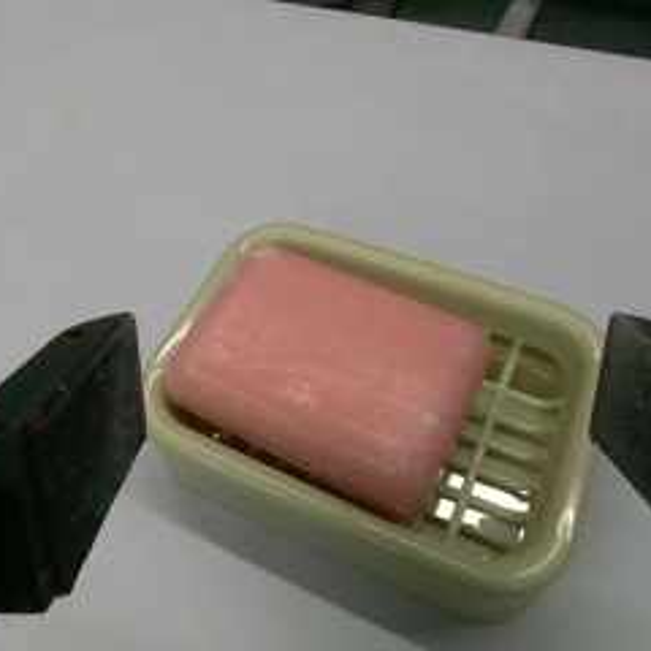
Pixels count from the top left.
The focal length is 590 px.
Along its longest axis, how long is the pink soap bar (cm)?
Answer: 7.5 cm.
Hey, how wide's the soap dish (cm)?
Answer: 12.0 cm.
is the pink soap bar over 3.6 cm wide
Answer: Yes.
